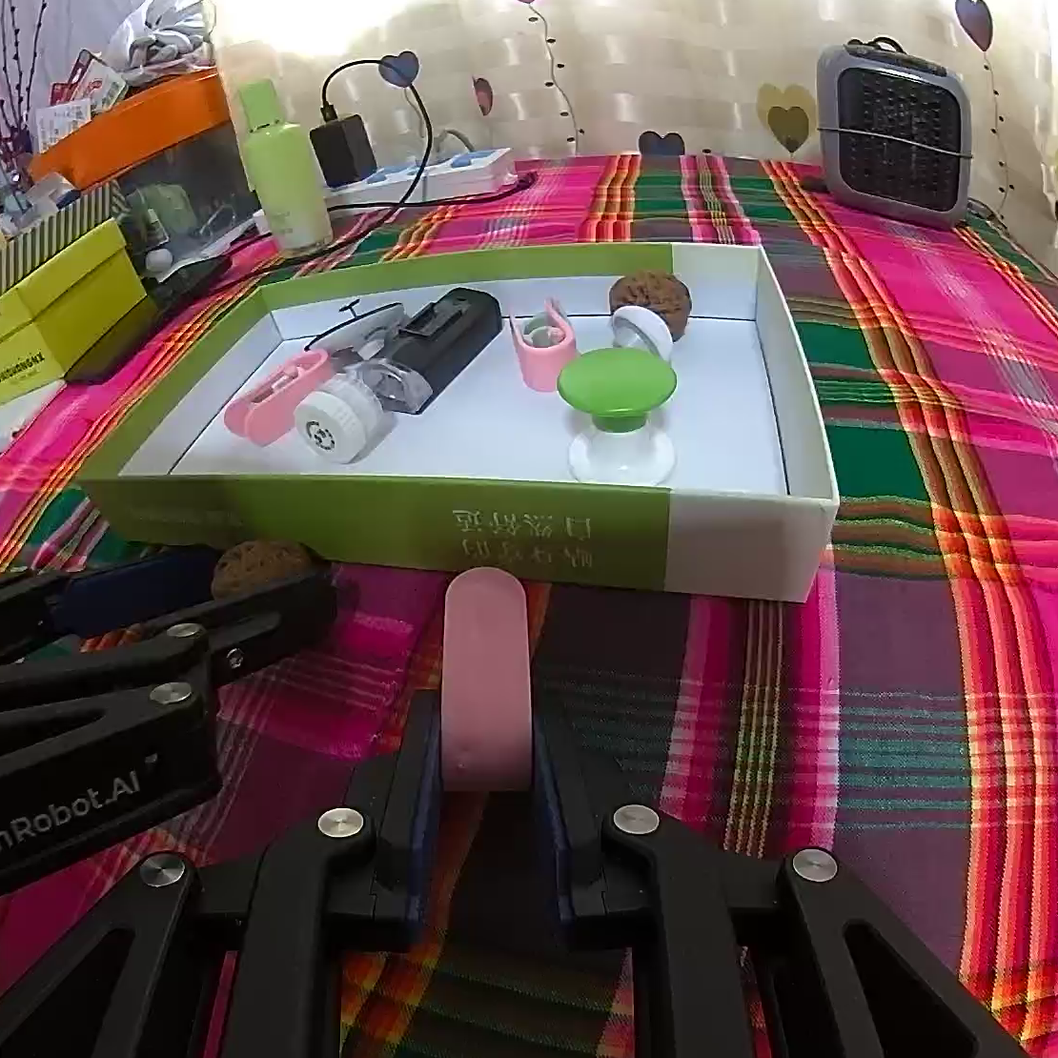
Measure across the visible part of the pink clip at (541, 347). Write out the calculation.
Physical span ≈ 2.2 cm
Edge pixels: (516, 355), (575, 338)
Span in pixels = √((575 − 516)² + (355 − 338)²) = 61 px
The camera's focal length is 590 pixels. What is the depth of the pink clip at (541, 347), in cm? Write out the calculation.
Depth = focal length × physical span / span in pixels = 590 × 2.2 / 61 = 21.3 cm
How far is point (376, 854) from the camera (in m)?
0.074
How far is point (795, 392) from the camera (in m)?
0.145
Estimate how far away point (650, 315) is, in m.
0.185
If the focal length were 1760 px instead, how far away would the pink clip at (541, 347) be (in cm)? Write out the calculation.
Depth = focal length × physical span / span in pixels = 1760 × 2.2 / 61 = 63.5 cm
